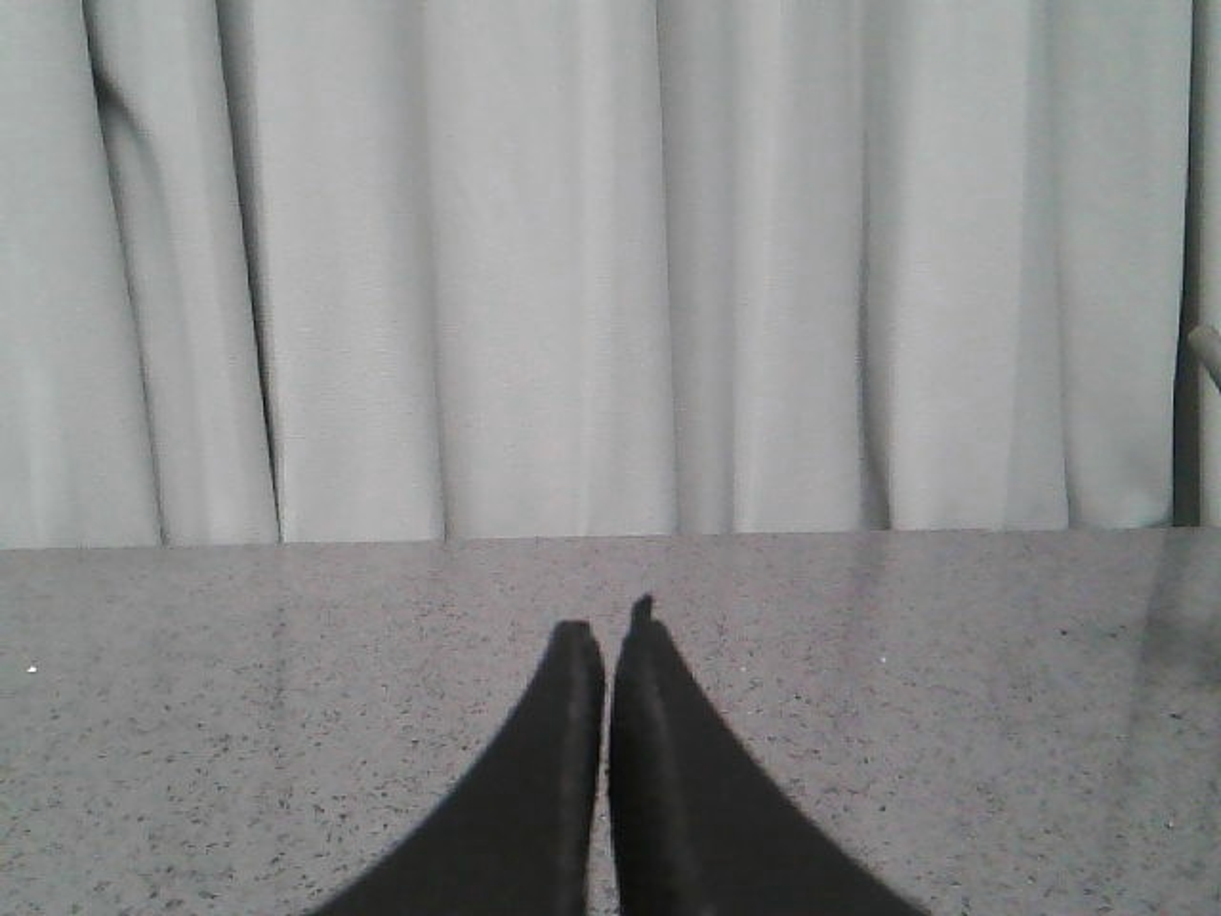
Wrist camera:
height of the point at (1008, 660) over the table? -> 0.0 cm
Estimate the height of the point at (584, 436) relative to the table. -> 7.3 cm
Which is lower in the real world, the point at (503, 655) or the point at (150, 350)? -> the point at (503, 655)
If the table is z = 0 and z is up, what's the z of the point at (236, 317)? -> 15.1 cm
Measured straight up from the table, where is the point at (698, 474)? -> 3.6 cm
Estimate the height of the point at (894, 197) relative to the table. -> 22.7 cm
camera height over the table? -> 20.9 cm
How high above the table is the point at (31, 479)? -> 5.1 cm
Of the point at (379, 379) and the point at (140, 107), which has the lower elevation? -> the point at (379, 379)
